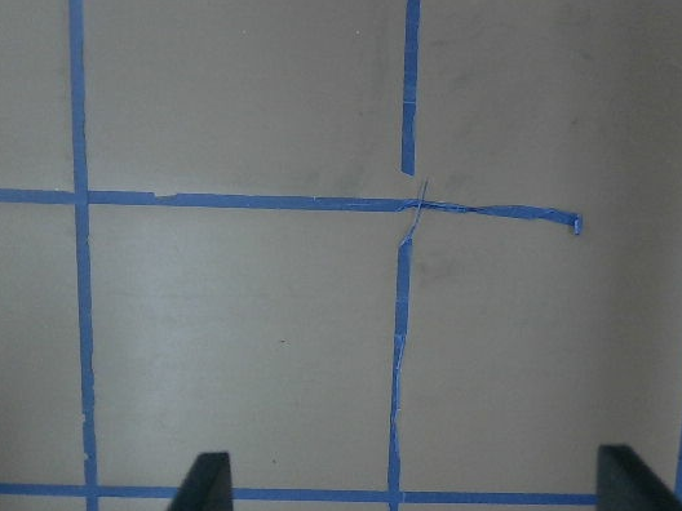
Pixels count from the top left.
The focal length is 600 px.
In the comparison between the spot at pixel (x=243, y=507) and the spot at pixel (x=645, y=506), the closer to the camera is the spot at pixel (x=645, y=506).
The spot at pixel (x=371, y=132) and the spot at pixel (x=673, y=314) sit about 28.0cm from each other.
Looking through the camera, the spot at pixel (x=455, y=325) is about 47.1cm away.
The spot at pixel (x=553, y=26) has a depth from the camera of 43.2cm.
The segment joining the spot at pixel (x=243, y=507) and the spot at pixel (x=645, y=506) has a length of 43.7cm.
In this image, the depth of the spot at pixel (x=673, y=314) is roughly 46.7cm.
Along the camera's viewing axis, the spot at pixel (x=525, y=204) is 45.4cm out.
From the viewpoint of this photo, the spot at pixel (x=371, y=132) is 44.7cm away.
